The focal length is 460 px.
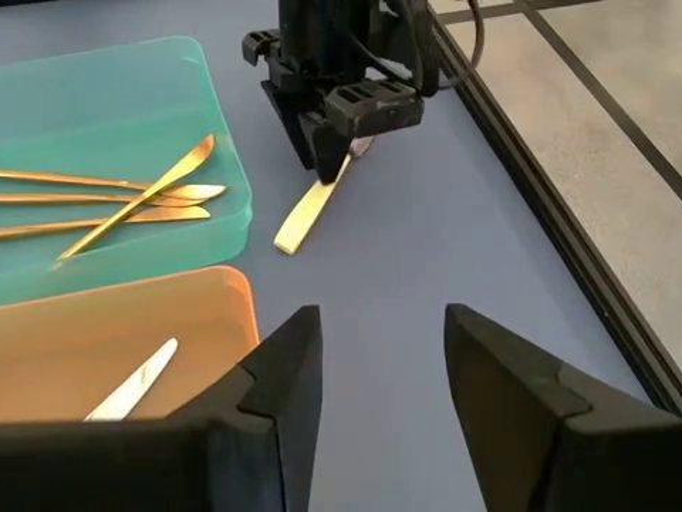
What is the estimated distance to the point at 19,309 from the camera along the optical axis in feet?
0.883

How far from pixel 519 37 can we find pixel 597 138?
23.05 inches

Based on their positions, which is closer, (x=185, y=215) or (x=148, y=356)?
(x=148, y=356)

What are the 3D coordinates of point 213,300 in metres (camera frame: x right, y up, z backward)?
(-0.085, -0.030, -0.310)

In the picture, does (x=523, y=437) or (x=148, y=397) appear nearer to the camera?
(x=523, y=437)

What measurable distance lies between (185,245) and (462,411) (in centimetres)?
25.8

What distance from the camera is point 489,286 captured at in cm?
37.7

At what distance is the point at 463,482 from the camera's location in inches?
11.92

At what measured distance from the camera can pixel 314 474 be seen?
0.970ft

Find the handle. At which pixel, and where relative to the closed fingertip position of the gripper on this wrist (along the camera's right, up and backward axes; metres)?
(306, 215), offset (-0.037, 0.052, -0.268)

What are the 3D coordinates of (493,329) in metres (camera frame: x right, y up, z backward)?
(0.030, -0.015, -0.092)

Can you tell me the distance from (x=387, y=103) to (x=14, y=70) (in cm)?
29.5

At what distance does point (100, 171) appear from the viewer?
1.270 feet

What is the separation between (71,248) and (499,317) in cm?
33.2

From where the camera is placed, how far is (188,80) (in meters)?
0.412

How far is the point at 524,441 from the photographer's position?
2.72 inches

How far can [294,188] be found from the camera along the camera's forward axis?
0.404 meters

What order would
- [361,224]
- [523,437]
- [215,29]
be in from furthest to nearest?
[215,29] → [361,224] → [523,437]
